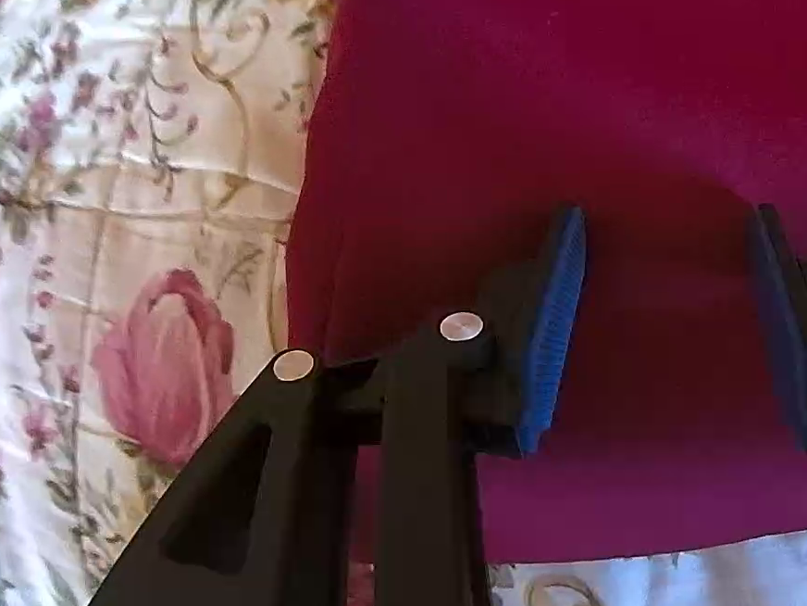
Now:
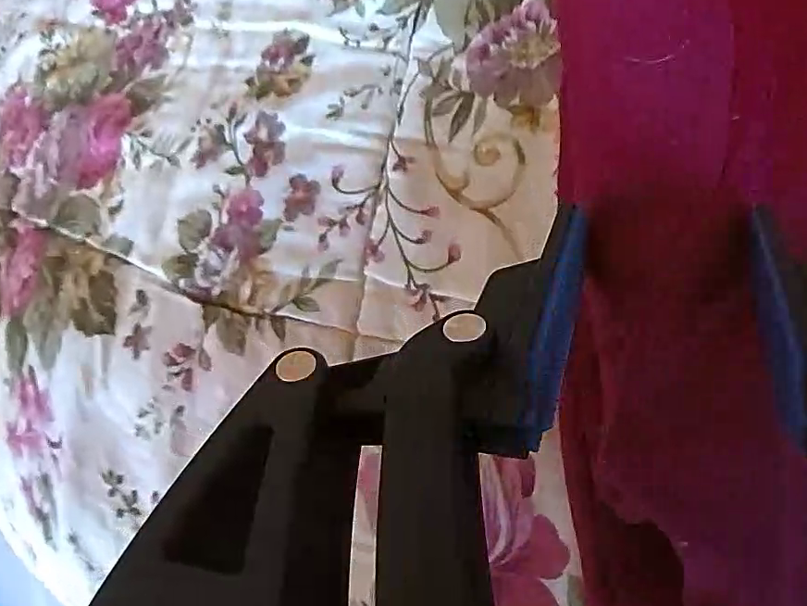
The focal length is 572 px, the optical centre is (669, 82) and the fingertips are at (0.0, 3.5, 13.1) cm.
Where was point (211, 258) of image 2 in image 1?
[13, 161]
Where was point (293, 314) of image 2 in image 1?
[62, 199]
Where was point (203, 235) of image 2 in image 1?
[9, 141]
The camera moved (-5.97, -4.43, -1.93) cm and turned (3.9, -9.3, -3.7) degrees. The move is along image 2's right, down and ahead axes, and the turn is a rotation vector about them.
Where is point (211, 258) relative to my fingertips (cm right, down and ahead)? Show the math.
Match in image 1: (13, 161)
Lens distortion: too large to triangulate
Depth ~ 15.8 cm
Right of the camera ~ -17.5 cm
Down from the camera ~ 6.8 cm
From the fingertips = (right, down, depth) - fingertips = (-17.5, 6.8, 15.8) - (0.0, 3.5, 13.1) = (-17.5, 3.3, 2.7) cm
If I closed now, would that point be between the fingertips? no
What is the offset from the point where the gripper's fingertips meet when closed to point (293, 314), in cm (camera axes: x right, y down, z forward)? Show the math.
Match in image 1: (62, 199)
Lens distortion: too large to triangulate
Depth ~ 15.4 cm
Right of the camera ~ -13.0 cm
Down from the camera ~ 8.0 cm
From the fingertips = (right, down, depth) - fingertips = (-13.0, 8.0, 15.4) - (0.0, 3.5, 13.1) = (-13.0, 4.5, 2.3) cm
If I closed now, would that point be between the fingertips? no
